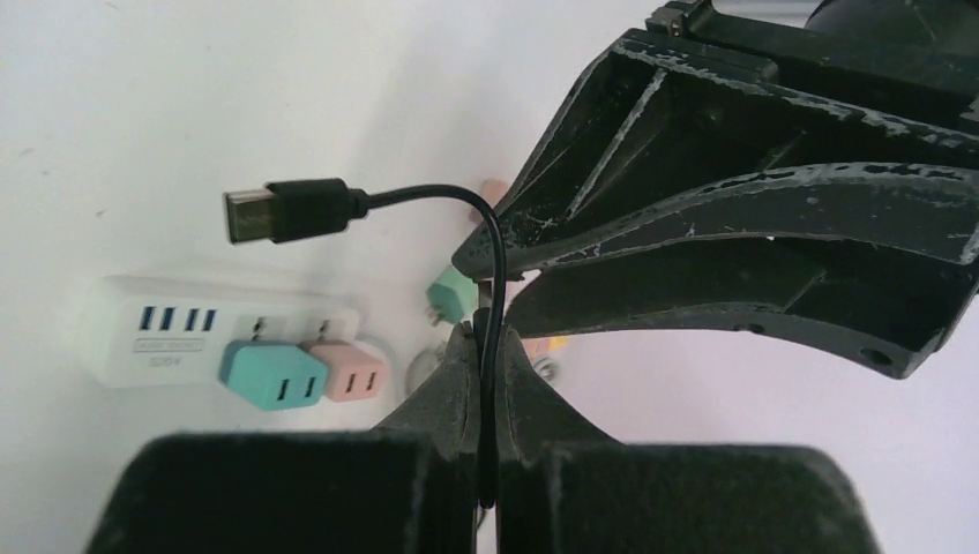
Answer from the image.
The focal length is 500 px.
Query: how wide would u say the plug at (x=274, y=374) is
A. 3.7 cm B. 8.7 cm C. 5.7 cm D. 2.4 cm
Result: C. 5.7 cm
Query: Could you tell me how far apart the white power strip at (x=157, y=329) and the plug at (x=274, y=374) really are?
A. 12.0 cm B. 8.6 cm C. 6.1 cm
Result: C. 6.1 cm
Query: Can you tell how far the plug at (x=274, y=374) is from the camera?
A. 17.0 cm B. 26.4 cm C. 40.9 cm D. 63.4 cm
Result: B. 26.4 cm
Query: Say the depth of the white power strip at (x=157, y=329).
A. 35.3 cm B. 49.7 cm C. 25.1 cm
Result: C. 25.1 cm
